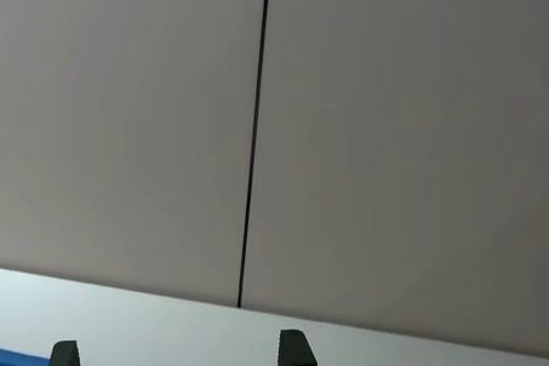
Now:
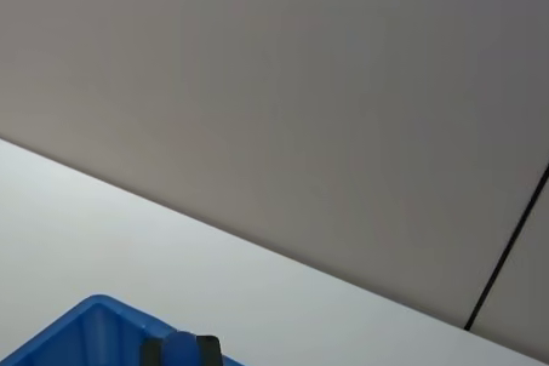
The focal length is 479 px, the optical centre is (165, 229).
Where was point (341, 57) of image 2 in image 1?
[99, 118]
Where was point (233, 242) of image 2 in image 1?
[49, 283]
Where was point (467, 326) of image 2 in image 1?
[238, 304]
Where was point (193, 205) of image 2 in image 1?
[9, 259]
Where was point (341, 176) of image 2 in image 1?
[121, 209]
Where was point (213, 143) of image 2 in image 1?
[16, 201]
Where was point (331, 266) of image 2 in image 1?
[133, 283]
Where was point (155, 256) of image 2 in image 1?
out of view
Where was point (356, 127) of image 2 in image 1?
[123, 169]
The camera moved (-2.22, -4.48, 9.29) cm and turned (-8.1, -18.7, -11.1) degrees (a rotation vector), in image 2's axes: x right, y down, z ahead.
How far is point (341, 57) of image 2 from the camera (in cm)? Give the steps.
In image 1: (99, 118)
Lens distortion: small
Without the rotation = (99, 118) rotated by (8.1, 18.7, 11.1) degrees = (288, 45)
Parallax in x = 288 - 341 = -53 px
Pixels from centre = 288 - 165 = 123 px
Depth = (focal length * move right - pixels from centre * move ahead) / parallax = (479 * (-2.22) - 123 * 9.29) / (-53) = (-1063.38 - 1142.67) / (-53) = -2206.05 / (-53) = 41.6 cm
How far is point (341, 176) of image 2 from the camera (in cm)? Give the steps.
In image 1: (121, 209)
Lens distortion: small
Without the rotation = (121, 209) rotated by (8.1, 18.7, 11.1) degrees = (291, 146)
Parallax in x = 291 - 341 = -50 px
Pixels from centre = 291 - 165 = 126 px
Depth = (focal length * move right - pixels from centre * move ahead) / parallax = (479 * (-2.22) - 126 * 9.29) / (-50) = (-1063.38 - 1170.54) / (-50) = -2233.92 / (-50) = 44.7 cm
